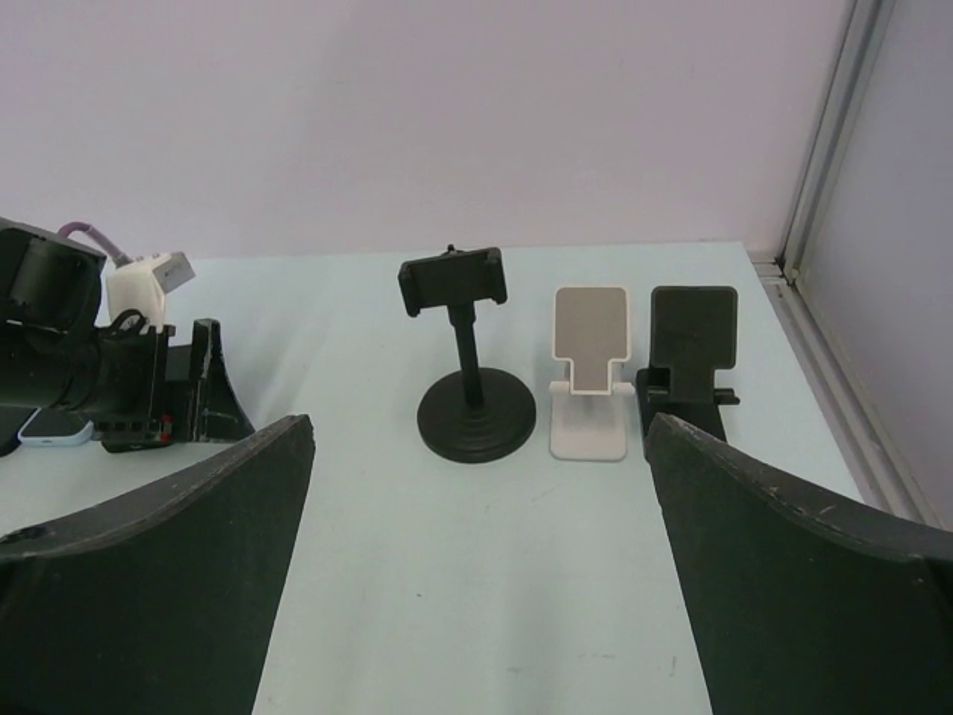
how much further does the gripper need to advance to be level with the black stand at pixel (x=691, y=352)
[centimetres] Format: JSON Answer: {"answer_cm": 22.3}
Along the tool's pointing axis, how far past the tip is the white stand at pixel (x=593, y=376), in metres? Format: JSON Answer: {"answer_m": 0.211}
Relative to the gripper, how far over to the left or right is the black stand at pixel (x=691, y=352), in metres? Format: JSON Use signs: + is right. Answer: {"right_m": 0.171}
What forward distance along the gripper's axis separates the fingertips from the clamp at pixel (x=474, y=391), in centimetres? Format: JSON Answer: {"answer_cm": 23.3}
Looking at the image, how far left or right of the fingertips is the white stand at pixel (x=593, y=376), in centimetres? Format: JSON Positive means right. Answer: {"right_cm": 9.1}
